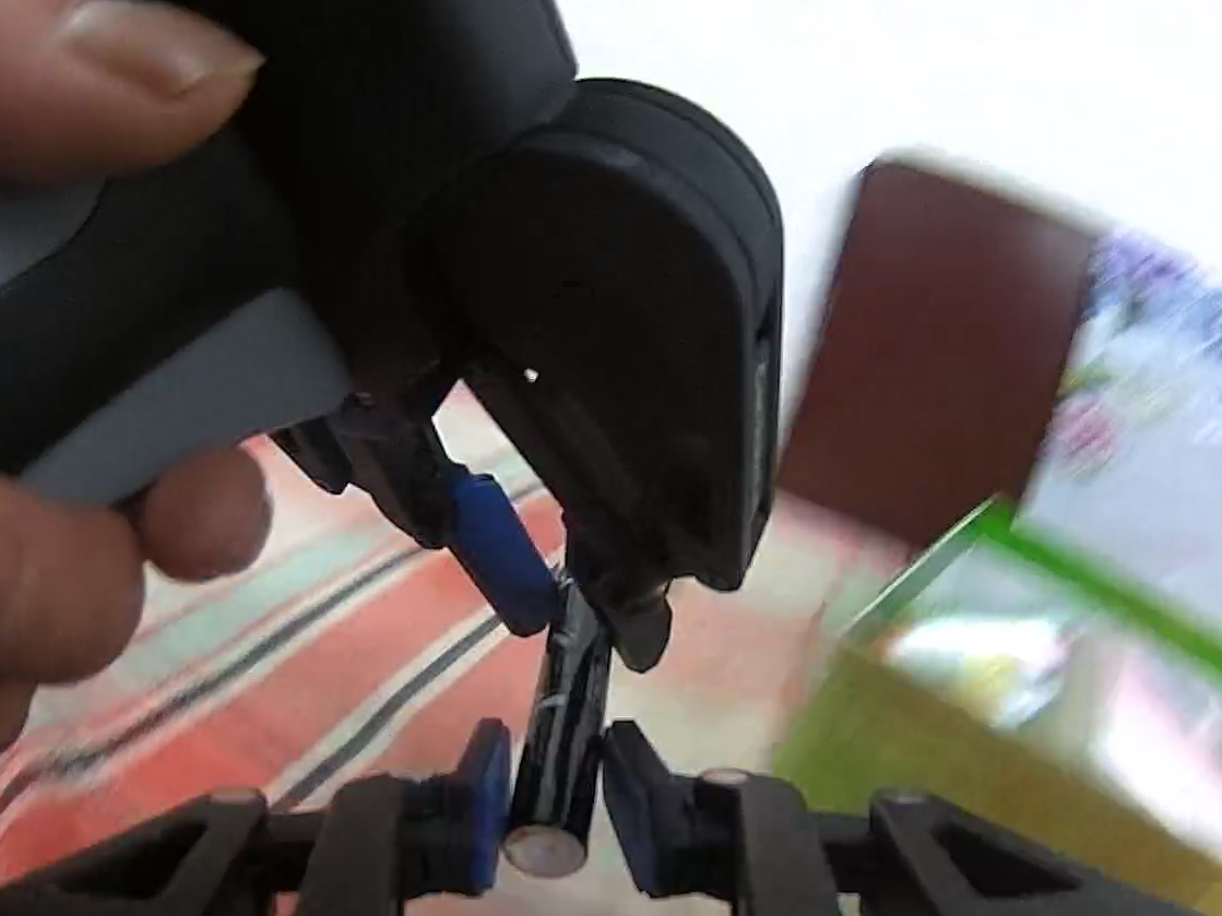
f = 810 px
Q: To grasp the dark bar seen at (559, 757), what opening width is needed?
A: 12 mm.
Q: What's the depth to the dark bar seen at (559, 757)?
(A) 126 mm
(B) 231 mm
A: A
